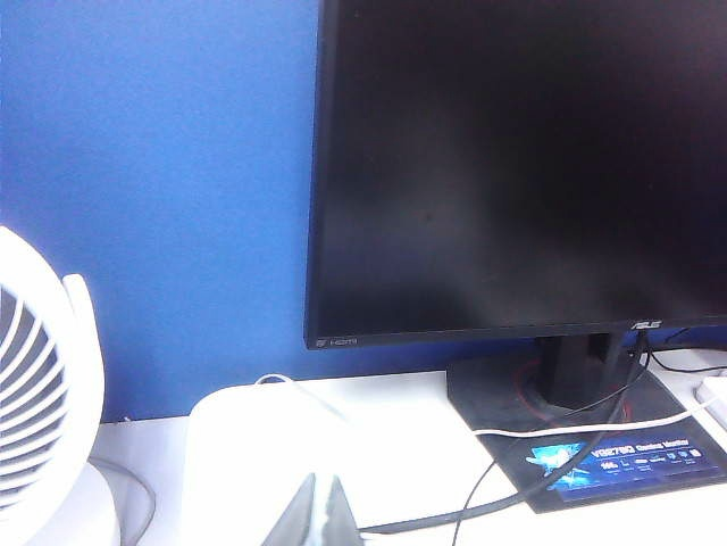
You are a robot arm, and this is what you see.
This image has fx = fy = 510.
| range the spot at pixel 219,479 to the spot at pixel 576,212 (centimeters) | 37 |
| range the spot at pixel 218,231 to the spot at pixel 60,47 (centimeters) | 19 |
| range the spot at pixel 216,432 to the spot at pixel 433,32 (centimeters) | 39 |
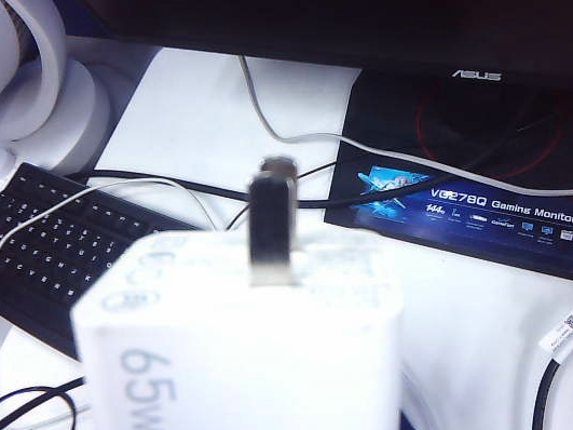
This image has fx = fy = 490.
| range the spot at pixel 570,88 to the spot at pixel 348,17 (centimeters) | 14 |
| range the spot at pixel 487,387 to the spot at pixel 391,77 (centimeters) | 30 |
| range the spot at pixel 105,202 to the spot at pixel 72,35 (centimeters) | 36 |
